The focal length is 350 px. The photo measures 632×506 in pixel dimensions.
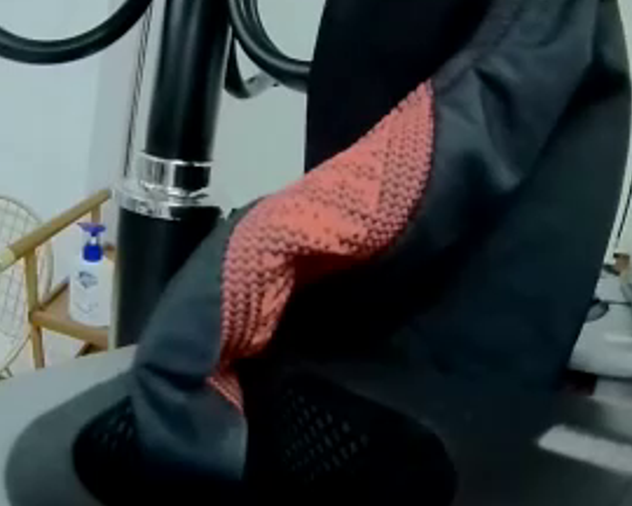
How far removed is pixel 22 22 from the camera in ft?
1.741

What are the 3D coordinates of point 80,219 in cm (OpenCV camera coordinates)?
(-45.0, -4.9, 58.5)

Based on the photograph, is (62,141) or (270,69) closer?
(270,69)

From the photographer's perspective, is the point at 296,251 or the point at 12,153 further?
the point at 12,153

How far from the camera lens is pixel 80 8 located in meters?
0.547

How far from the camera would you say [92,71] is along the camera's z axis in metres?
0.599

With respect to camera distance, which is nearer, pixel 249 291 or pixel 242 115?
pixel 249 291

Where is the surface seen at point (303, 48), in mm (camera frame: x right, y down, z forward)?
(-12, -529, 830)

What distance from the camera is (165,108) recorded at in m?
0.124

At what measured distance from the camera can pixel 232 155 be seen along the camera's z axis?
913 mm

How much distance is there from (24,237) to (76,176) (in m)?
0.312

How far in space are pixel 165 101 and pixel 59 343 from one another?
84.8 centimetres

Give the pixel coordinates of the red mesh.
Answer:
(324, 216)

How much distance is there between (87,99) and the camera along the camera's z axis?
0.618 m

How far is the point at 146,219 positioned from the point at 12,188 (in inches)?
34.33

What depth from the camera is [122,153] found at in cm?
85.5

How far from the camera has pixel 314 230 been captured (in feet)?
0.250

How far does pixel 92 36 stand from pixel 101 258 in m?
0.458
